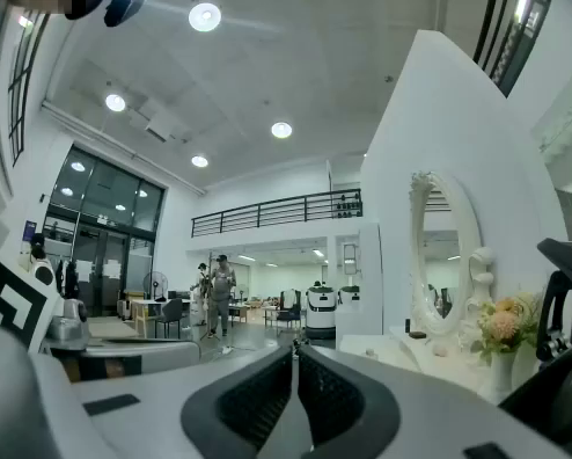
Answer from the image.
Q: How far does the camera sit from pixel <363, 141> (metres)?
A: Around 5.093 metres.
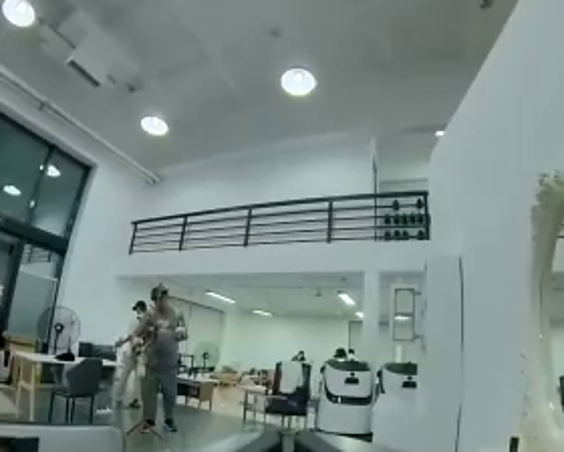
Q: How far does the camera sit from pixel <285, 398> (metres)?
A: Around 3.444 metres.
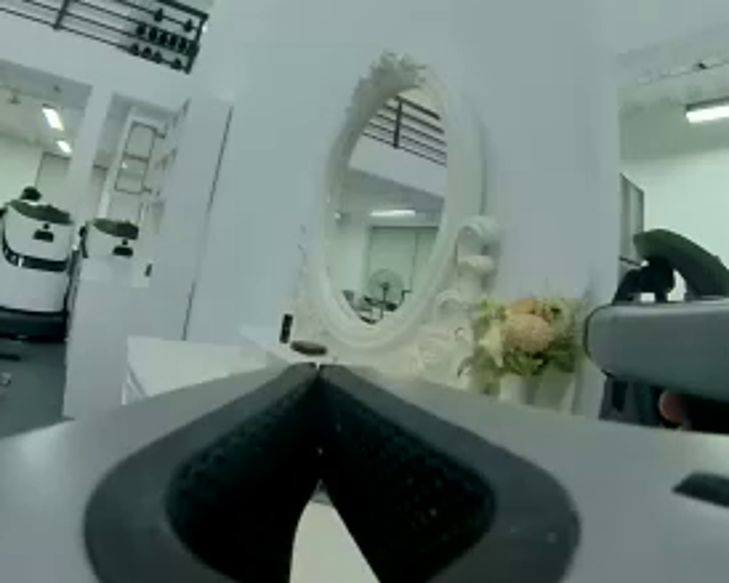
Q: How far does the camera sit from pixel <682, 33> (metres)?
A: Around 1.661 metres.
